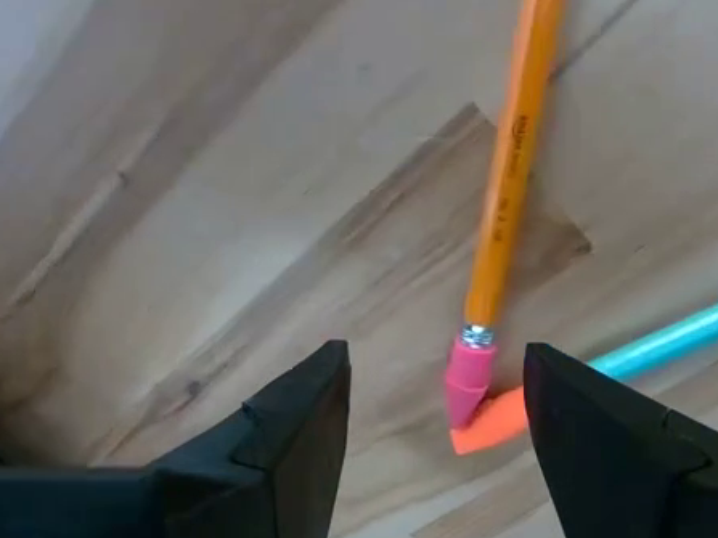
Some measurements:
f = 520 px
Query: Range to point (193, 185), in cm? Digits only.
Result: 13.3
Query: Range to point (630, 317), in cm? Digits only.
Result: 12.8
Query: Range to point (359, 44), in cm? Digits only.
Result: 11.4
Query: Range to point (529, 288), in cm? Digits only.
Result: 13.0
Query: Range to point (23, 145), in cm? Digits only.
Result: 13.6
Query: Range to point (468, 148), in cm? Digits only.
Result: 11.8
